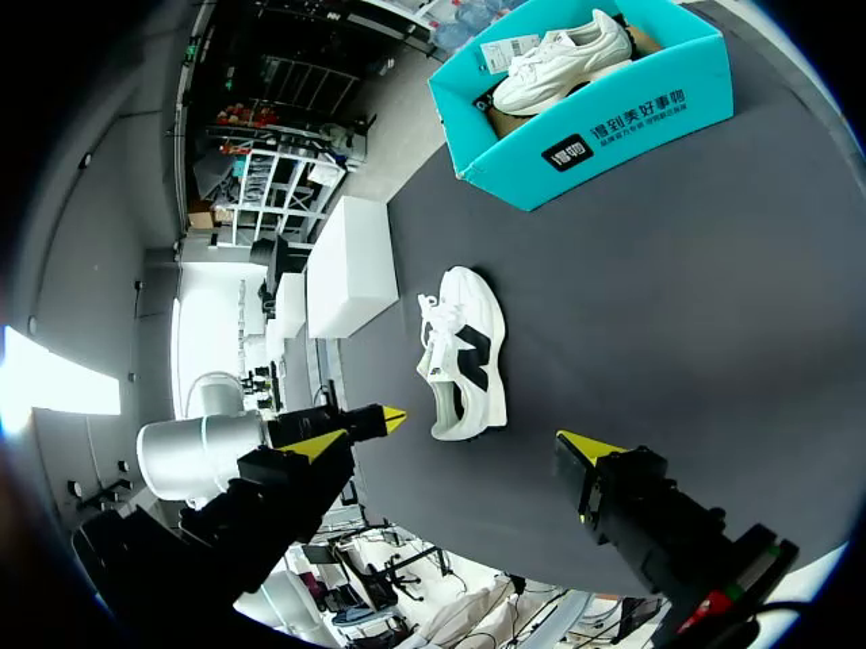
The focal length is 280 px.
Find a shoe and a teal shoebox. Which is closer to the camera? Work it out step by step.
Shoe: pixel (464, 337), depth ≈ 44.5 cm
Teal shoebox: pixel (620, 122), depth ≈ 21.8 cm
Depths: 21.8 < 44.5
Closer to the camera: teal shoebox
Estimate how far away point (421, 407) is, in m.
0.641
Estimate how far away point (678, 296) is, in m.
0.261
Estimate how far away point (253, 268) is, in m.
3.974
